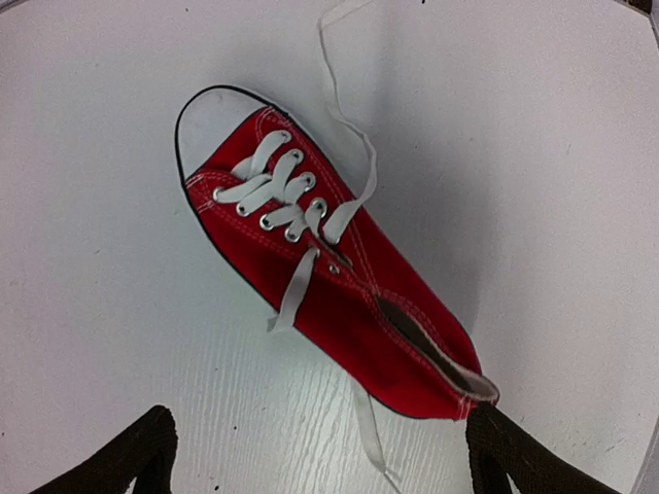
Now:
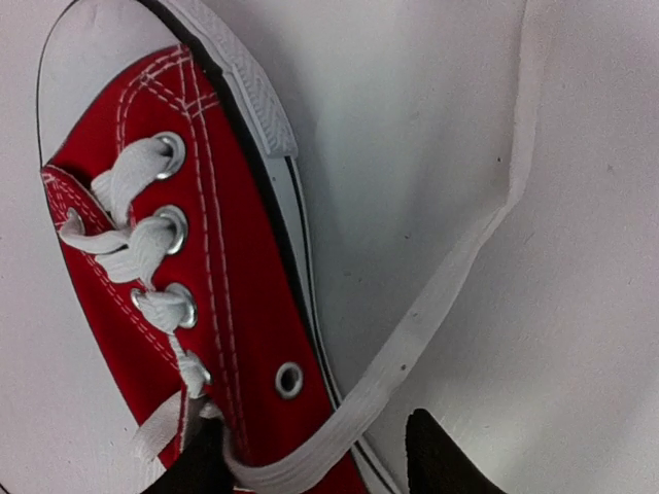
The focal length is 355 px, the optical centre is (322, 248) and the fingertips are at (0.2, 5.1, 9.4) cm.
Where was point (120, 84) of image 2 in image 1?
[253, 118]
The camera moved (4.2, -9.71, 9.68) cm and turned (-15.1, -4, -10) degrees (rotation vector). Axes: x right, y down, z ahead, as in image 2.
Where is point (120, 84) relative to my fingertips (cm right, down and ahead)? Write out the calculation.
Match in image 1: (253, 118)
Lens distortion: too large to triangulate
Depth ≈ 7.6 cm
Right of the camera ≈ -5.2 cm
Down from the camera ≈ -4.3 cm
Offset = (right, down, depth) − fingertips = (-5.2, -4.3, 7.6) − (0.2, 5.1, 9.4) = (-5.4, -9.4, -1.8) cm
Is that point where the fingertips would close? no
